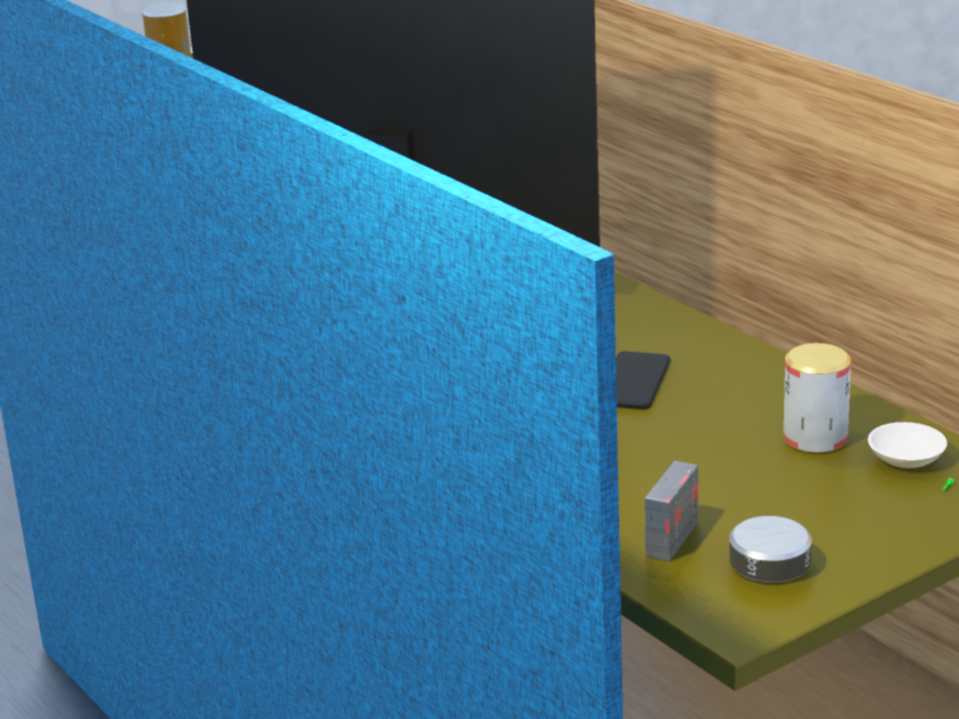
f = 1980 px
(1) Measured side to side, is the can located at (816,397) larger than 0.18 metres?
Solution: nope
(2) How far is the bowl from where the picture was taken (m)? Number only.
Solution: 2.28
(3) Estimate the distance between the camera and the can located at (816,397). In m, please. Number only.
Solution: 2.25
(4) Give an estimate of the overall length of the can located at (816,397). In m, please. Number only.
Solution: 0.13
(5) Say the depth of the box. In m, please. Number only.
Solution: 2.07
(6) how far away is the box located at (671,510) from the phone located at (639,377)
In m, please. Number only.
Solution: 0.41
